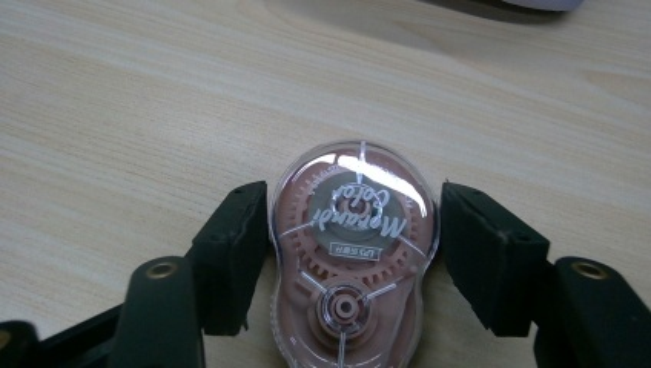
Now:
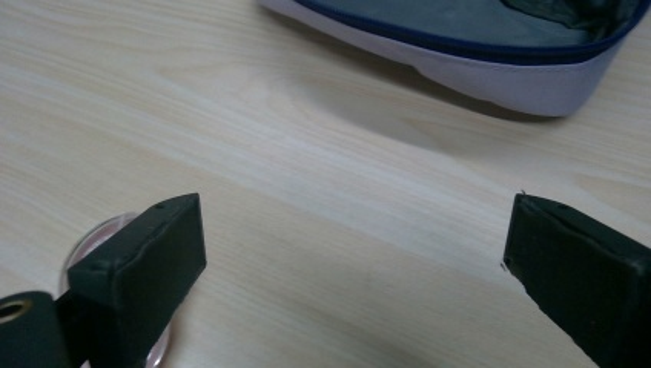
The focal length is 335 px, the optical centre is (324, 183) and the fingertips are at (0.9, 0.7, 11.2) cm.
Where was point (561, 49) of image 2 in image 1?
out of view
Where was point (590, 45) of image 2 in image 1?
out of view
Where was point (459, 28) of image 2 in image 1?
out of view
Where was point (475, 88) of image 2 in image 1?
out of view
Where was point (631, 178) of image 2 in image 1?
[637, 72]
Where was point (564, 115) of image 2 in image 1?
[565, 12]
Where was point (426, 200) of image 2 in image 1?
[429, 98]
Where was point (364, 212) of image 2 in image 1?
[362, 113]
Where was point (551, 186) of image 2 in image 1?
[560, 81]
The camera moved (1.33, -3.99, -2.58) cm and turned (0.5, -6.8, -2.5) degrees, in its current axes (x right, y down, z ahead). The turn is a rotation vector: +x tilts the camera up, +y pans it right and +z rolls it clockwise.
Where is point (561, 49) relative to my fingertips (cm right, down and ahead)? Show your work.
Match in image 1: out of view, so can't triangulate
Depth by eye ~ 13.5 cm
Right of the camera ~ 9.7 cm
Down from the camera ~ -5.5 cm
Offset = (right, down, depth) - fingertips = (9.7, -5.5, 13.5) - (0.9, 0.7, 11.2) = (8.8, -6.2, 2.3) cm
Would closing now pinch that exact spot? no
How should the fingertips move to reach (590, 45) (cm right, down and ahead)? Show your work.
Match in image 1: out of view, so can't triangulate
Depth by eye ~ 13.5 cm
Right of the camera ~ 10.8 cm
Down from the camera ~ -5.7 cm
Offset = (right, down, depth) - fingertips = (10.8, -5.7, 13.5) - (0.9, 0.7, 11.2) = (9.9, -6.4, 2.3) cm
Would closing now pinch that exact spot? no
